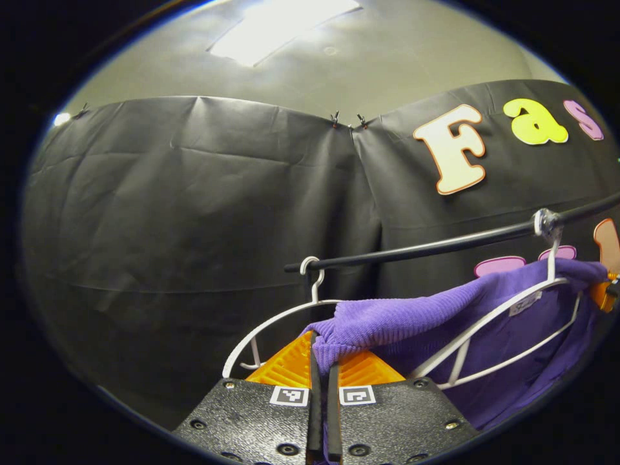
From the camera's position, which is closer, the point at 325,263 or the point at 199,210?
the point at 325,263

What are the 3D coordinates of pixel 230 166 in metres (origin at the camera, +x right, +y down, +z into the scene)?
(-0.204, -0.189, 0.477)

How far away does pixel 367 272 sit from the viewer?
0.599 m

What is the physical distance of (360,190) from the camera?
0.691m

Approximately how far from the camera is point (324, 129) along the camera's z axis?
73.1cm

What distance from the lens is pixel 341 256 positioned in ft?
1.828

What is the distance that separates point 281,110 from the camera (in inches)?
25.32

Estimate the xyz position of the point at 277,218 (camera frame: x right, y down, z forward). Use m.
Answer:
(-0.080, -0.038, 0.496)

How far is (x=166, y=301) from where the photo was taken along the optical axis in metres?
0.312

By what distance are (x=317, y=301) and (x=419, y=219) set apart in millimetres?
438

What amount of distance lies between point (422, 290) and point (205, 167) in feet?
2.321

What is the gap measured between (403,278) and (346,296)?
0.194 metres

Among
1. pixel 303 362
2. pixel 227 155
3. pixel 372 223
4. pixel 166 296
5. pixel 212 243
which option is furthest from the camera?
pixel 372 223

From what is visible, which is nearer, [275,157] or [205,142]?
[205,142]

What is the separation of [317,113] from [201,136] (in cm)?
56.2

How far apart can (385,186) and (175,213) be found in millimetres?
650

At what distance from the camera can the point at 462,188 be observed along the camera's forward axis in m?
0.456

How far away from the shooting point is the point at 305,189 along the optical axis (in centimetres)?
57.2

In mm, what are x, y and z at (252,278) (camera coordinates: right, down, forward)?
(-124, 109, 418)

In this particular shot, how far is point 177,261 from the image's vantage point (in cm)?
34.9

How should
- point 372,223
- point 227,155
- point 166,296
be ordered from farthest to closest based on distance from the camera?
point 372,223, point 227,155, point 166,296

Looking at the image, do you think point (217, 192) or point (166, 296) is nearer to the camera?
point (166, 296)

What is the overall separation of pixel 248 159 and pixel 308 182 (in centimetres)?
18.8
